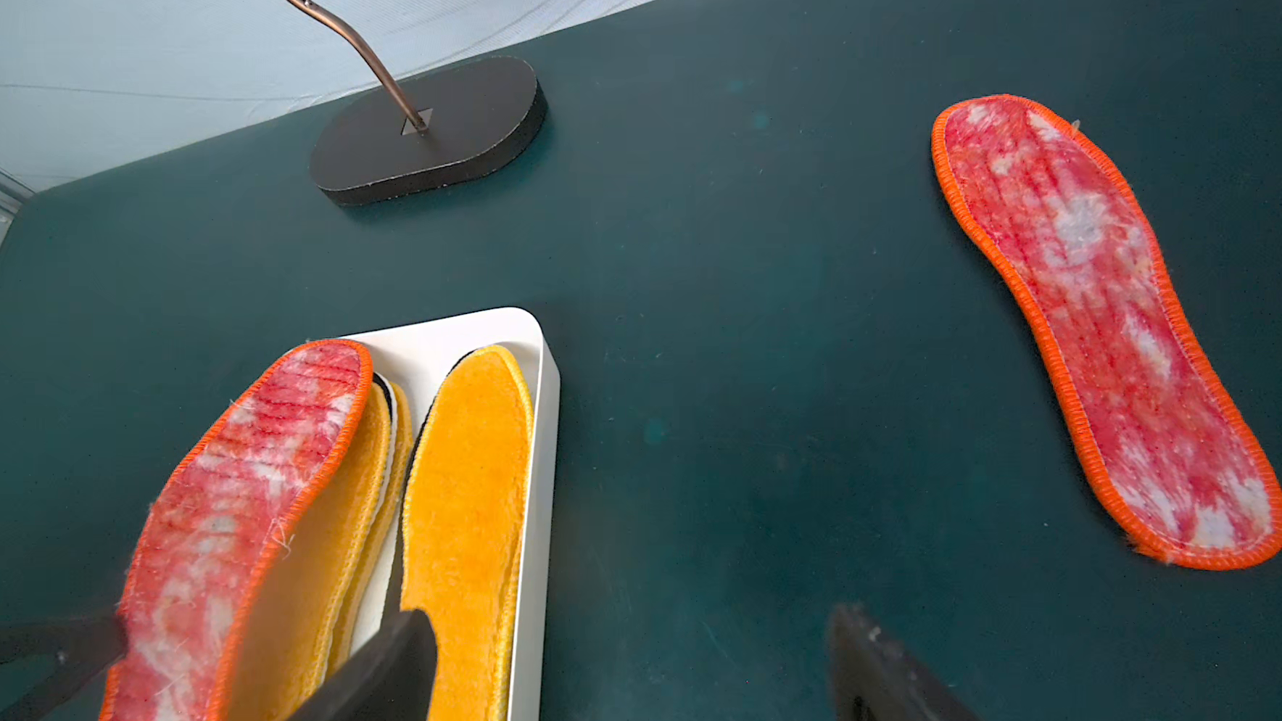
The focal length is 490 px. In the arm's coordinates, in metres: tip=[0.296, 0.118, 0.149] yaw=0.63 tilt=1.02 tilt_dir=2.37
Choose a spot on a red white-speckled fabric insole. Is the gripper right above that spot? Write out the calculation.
Red white-speckled fabric insole: pixel (1176, 466)
Spot straight below the gripper: (706, 666)
Gap right in the picture ≈ 0.192 m
Gap up in the picture ≈ 0.066 m
Picture right, in the arm's axes = (cos(yaw), sin(yaw)) = (cos(0.63), sin(0.63)) = (0.808, 0.589)
Picture up, in the arm's axes = (-sin(yaw), cos(yaw)) = (-0.589, 0.808)
Move = gap right × picture right + gap up × picture up = 0.192 × (0.808, 0.589) + 0.066 × (-0.589, 0.808) = (0.116, 0.166) m
Target = tip + move = (0.296, 0.118) + (0.116, 0.166) = (0.412, 0.284) m
Length of the move = √(0.116² + 0.166²) = 0.203 m
Lined up (within 0.02 m)? 0.203 ≥ 0.02, so no
